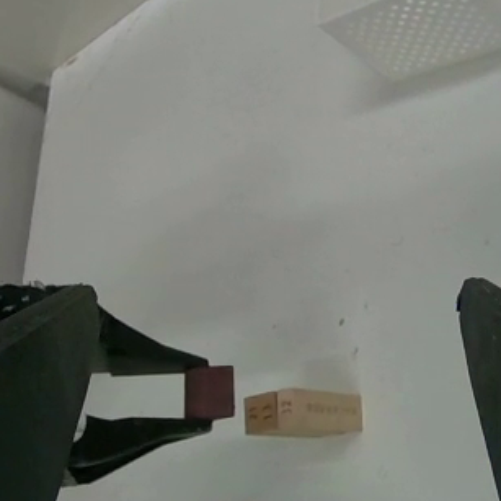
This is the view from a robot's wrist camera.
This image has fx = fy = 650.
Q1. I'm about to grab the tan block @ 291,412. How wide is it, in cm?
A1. 3.0 cm.

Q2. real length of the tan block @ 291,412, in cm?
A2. 8.3 cm.

